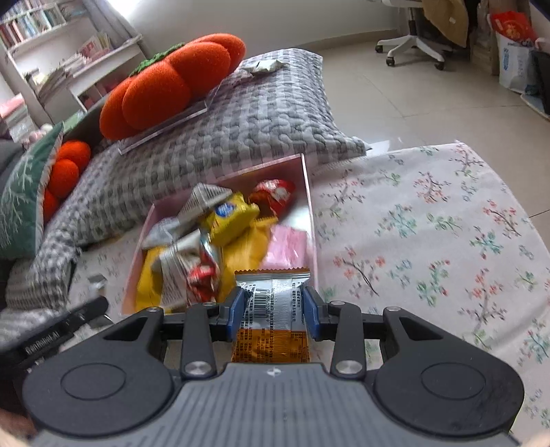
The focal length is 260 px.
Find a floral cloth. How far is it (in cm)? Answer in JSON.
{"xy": [446, 246], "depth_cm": 22.7}
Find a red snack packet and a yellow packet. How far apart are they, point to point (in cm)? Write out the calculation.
Red snack packet: at (272, 193), depth ≈ 30.7 cm
Yellow packet: at (230, 219), depth ≈ 26.4 cm
Gap across the image ≈ 5.5 cm
Depth gap = 30.7 - 26.4 = 4.3 cm
Straight-line distance = √(gap across the image² + depth gap²) = √(5.5² + 4.3²) = 7.0 cm
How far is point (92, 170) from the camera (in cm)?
58.6
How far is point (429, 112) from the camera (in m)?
0.84
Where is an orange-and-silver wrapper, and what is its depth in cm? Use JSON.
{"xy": [272, 334], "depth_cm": 12.0}
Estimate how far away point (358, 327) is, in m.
0.08
